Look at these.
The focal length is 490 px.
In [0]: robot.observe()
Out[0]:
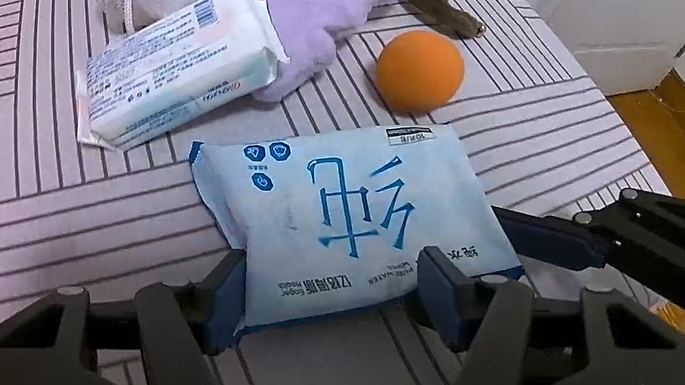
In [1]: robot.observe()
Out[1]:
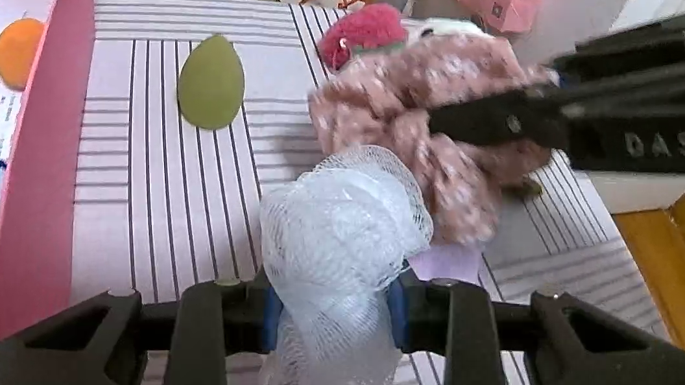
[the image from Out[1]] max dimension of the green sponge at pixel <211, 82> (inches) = 2.1
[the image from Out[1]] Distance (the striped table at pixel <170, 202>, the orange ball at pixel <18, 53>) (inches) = 5.0
